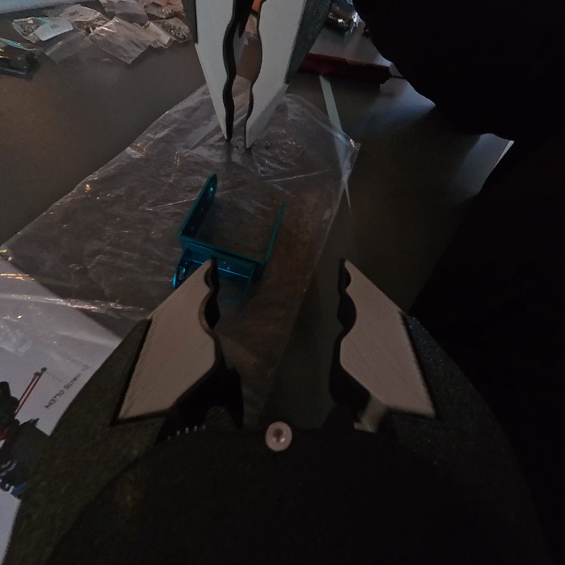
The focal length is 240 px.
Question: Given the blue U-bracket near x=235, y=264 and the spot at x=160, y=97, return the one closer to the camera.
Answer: the blue U-bracket near x=235, y=264

